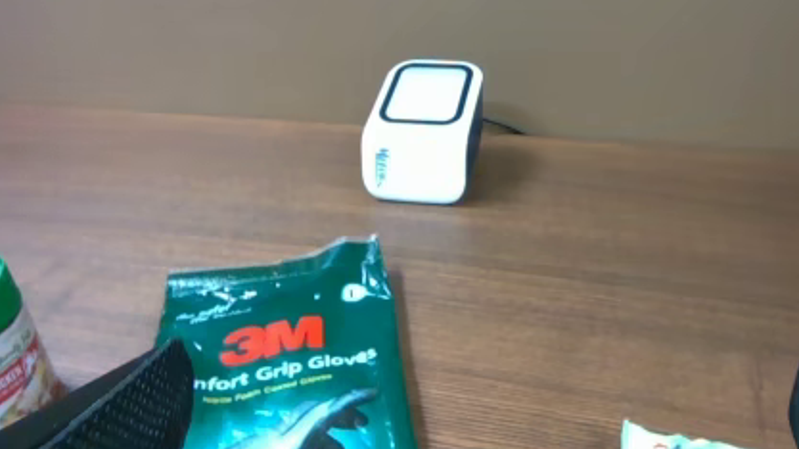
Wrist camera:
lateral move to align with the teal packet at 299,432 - 91 mm left
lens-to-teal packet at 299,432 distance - 289 mm
